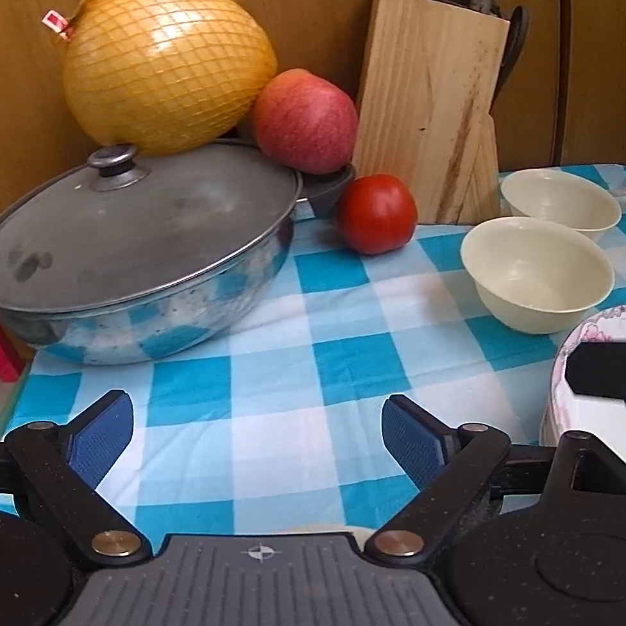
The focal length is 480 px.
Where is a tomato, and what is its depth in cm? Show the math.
Position in the image: (377, 214)
Edge pixels: (336, 222), (416, 206)
Apparent size = √((416 - 336)² + (222 - 206)²) = 82 px
True size ≈ 6.8 cm
Depth = focal length · true size / apparent size = 480 · 6.8 / 82 = 39.8 cm
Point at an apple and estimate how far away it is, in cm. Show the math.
Position in the image: (302, 118)
Edge pixels: (257, 98), (354, 147)
Apparent size = √((354 - 257)² + (147 - 98)²) = 109 px
True size ≈ 7.9 cm
Depth = focal length · true size / apparent size = 480 · 7.9 / 109 = 34.8 cm
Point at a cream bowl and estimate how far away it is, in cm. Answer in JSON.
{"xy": [558, 197], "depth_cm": 38.2}
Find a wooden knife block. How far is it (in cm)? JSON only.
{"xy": [430, 67], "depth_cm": 33.7}
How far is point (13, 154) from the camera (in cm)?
46.1
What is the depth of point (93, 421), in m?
0.113
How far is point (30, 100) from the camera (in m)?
0.426
